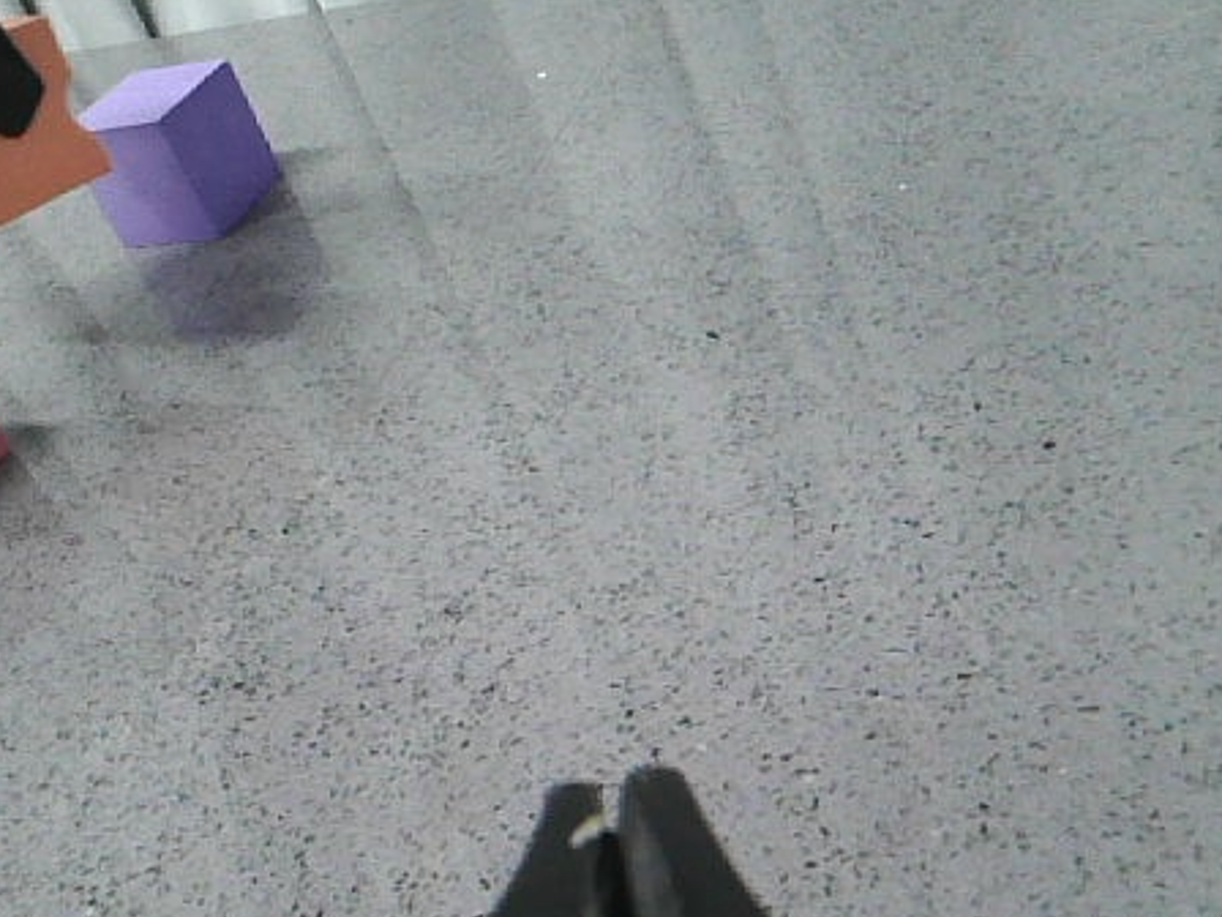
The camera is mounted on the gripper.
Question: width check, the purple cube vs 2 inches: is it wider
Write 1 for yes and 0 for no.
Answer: 1

